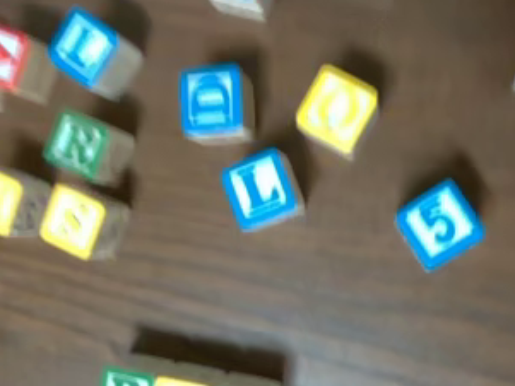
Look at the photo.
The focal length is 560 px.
distance from camera to the yellow cube at pixel <339, 108>?
Answer:
~25.7 centimetres
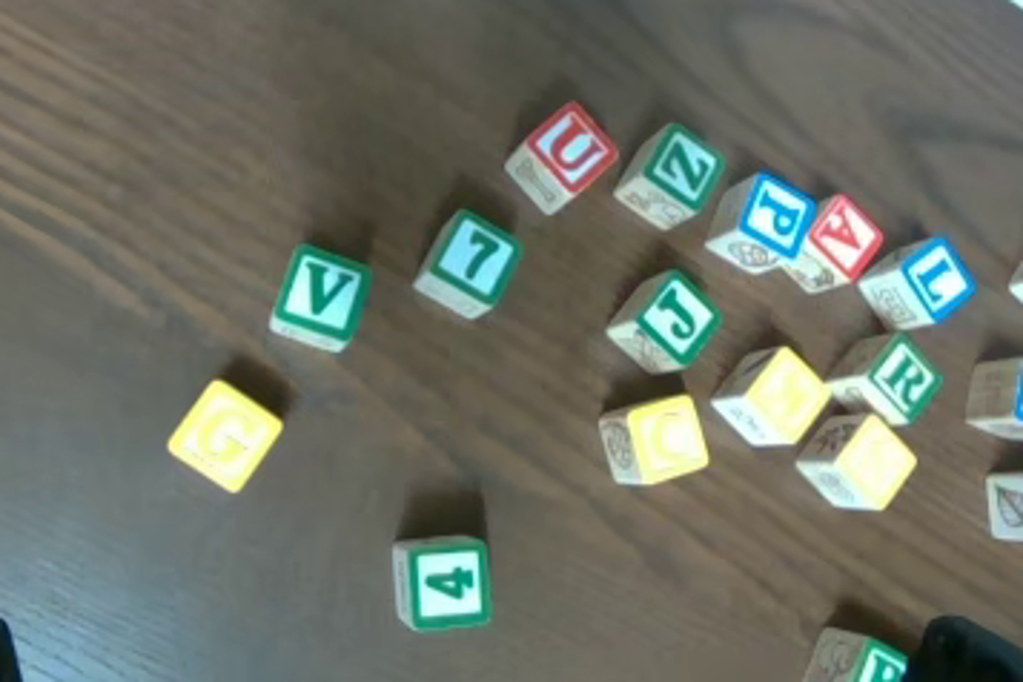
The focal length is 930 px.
distance from camera to the B-sided cube at pixel <772, 396>?
Answer:
~38.6 centimetres
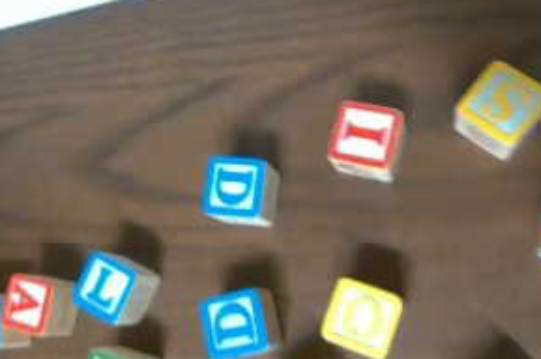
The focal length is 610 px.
distance from camera to the yellow cube at pixel <364, 311>?
Answer:
~27.6 centimetres
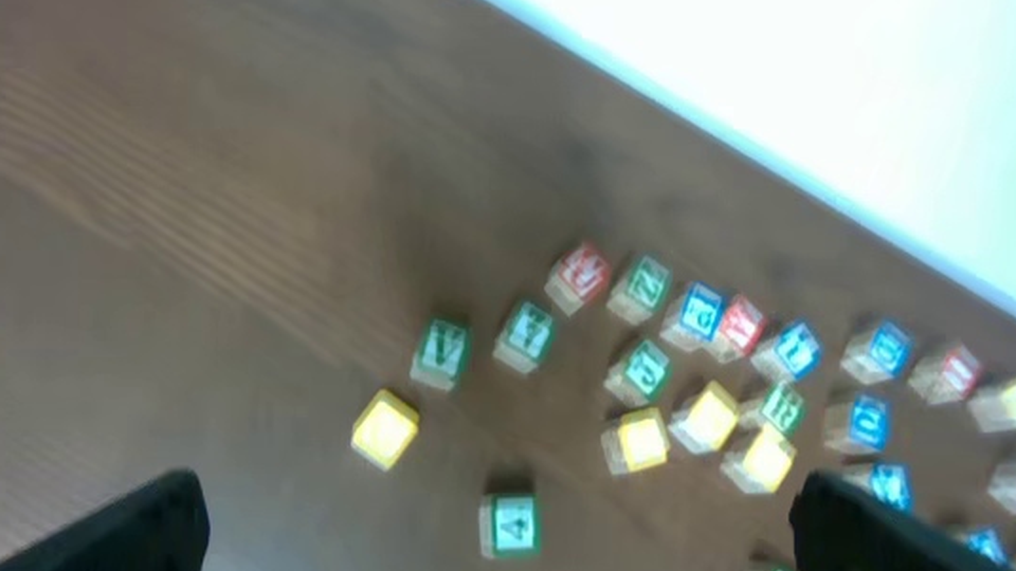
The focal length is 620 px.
distance from camera to the B-sided cube at pixel <577, 281>?
Answer:
~44.5 centimetres
